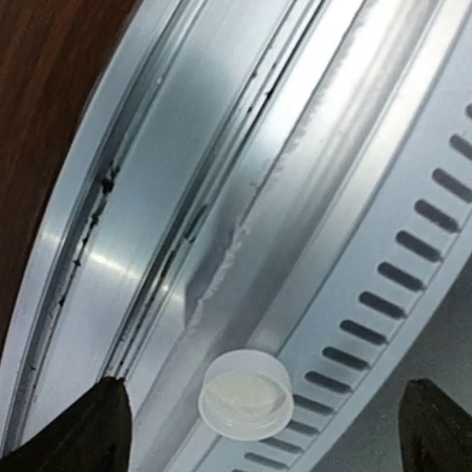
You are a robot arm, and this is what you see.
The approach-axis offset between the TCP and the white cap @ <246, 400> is 1.0 inches.
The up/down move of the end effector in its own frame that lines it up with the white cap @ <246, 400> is 1.2 inches down.
